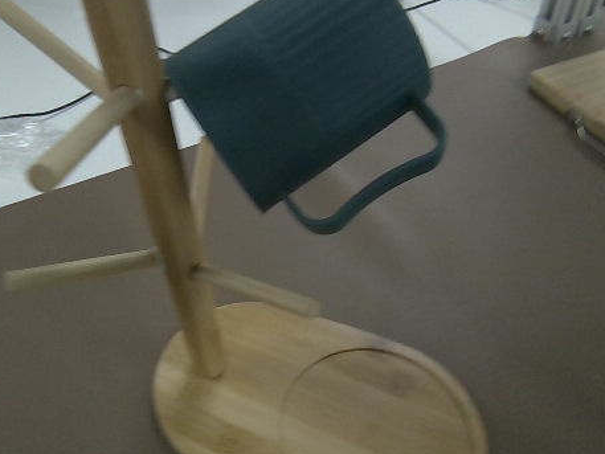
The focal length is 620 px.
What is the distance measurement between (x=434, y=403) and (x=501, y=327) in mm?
73

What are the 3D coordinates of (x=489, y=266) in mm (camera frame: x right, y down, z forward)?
(137, 29, 465)

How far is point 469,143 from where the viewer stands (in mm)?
544

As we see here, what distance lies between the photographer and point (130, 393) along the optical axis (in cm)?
44.9

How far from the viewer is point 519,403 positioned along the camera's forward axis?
40.1cm

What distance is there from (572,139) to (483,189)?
0.091m

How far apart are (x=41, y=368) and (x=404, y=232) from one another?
12.06 inches

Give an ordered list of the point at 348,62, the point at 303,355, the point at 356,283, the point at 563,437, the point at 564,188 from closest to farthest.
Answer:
the point at 348,62, the point at 563,437, the point at 303,355, the point at 356,283, the point at 564,188

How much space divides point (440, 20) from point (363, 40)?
0.652 meters

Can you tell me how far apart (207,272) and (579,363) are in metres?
0.257

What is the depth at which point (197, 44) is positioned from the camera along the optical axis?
0.731 feet

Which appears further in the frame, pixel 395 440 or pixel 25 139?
pixel 25 139

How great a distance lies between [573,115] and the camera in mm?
547

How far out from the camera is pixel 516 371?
413 mm

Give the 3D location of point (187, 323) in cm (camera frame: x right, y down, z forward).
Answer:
(-6.9, 5.8, 36.6)

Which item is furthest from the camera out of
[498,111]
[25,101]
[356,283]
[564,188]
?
[25,101]

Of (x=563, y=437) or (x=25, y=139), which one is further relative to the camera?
(x=25, y=139)

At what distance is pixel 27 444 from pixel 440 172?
1.271ft

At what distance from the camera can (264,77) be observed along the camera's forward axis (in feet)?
0.710

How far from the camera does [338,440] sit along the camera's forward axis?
0.399 m

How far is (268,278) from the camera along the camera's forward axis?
1.609ft

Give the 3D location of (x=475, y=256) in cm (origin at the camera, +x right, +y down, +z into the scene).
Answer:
(12.9, 2.2, 47.3)

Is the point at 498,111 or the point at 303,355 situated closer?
the point at 303,355
